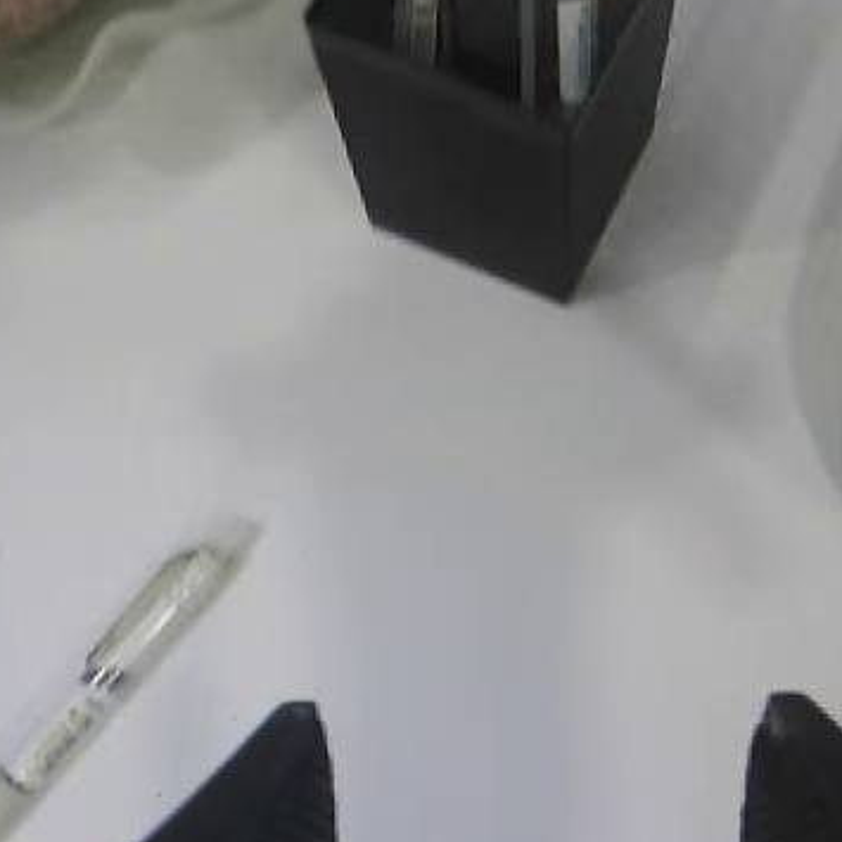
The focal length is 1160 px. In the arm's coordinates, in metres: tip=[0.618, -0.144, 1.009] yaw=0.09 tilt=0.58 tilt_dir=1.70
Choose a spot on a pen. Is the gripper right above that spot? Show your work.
Pen: pixel (69, 731)
Going straight down, the gripper lands at: (539, 687)
Error right in the picture ~ -0.133 m
Error up in the picture ~ -0.010 m
Picture right, in the arm's axes = (cos(yaw), sin(yaw)) = (cos(0.09), sin(0.09)) = (0.996, 0.090)
Picture up, in the arm's axes = (-sin(yaw), cos(yaw)) = (-0.090, 0.996)
Move = error right * picture right + error up * picture up = -0.133 * (0.996, 0.090) + (-0.010) * (-0.090, 0.996) = (-0.132, -0.022) m
New position = tip + move = (0.618, -0.144) + (-0.132, -0.022) = (0.486, -0.166) m
Distance to move = sqrt((-0.132)**2 + (-0.022)**2) = 0.134 m
Lined up (within 0.02 m)? 0.134 >= 0.02, so no
